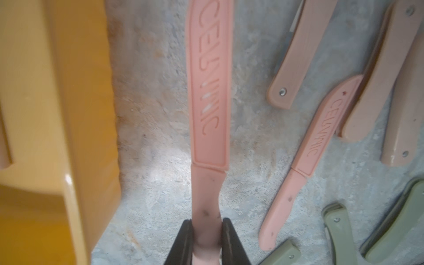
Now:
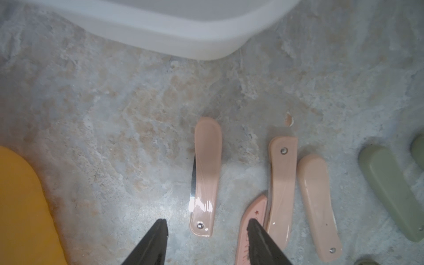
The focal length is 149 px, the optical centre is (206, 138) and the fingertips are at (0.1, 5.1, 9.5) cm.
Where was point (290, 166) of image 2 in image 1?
[410, 33]
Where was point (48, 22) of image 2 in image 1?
out of view
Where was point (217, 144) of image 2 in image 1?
out of view
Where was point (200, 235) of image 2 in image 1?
[278, 106]
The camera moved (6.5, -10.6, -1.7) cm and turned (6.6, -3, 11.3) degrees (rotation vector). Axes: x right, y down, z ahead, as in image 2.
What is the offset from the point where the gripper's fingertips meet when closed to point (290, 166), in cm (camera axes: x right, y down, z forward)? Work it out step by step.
Match in image 1: (410, 33)
Lens distortion: small
With the camera's turn undone = (410, 33) rotated by (-6.6, 3, -11.3) degrees = (391, 14)
Shift in y = 14 − 166 = -152 px
Pixels from centre = 14 − 138 = -124 px
Depth = (focal length × move down − pixels from centre × move ahead) ÷ shift = (149 × (-10.6) − (-124) × (-1.7)) ÷ (-152) = (-1579.4 − 210.8) ÷ (-152) = -1790.2 ÷ (-152) = 11.8 cm
Right of the camera = (x − centre x) × depth ÷ focal length = (290 − 206) × 11.8 ÷ 149 = 6.7 cm
Down from the camera = (y − centre y) × depth ÷ focal length = (166 − 138) × 11.8 ÷ 149 = 2.2 cm
Offset = (right, down, depth) − fingertips = (6.7, 2.2, 11.8) − (0.1, 5.1, 9.5) = (6.6, -2.9, 2.3) cm
Between the fingers? no
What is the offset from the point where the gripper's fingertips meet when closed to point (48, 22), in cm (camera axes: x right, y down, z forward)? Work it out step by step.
Match in image 1: out of view, so can't triangulate
Depth by eye ≈ 11.6 cm
Right of the camera ≈ -12.3 cm
Down from the camera ≈ -8.5 cm
Offset = (right, down, depth) − fingertips = (-12.3, -8.5, 11.6) − (0.1, 5.1, 9.5) = (-12.4, -13.6, 2.1) cm
Between the fingers? no
